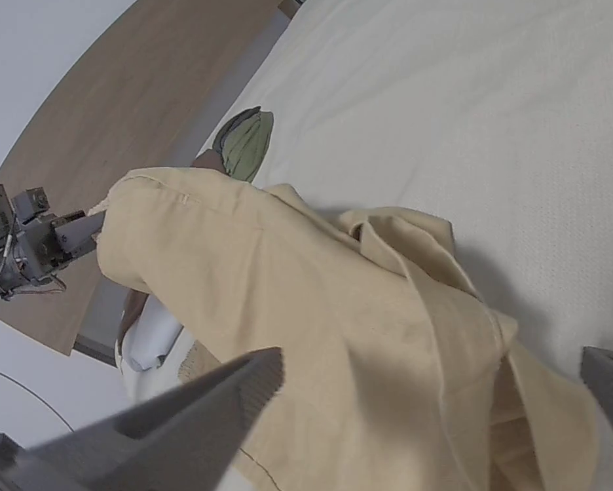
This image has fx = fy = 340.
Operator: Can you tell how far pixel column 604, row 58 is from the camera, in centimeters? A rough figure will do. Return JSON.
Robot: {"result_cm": 12}
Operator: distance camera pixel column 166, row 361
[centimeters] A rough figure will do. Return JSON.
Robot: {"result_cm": 51}
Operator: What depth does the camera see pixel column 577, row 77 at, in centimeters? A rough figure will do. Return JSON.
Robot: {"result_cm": 13}
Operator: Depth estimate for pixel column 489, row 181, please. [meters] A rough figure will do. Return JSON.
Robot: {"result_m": 0.17}
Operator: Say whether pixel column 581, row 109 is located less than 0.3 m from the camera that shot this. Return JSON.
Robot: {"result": true}
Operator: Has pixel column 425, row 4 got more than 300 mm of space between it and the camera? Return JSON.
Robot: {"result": true}
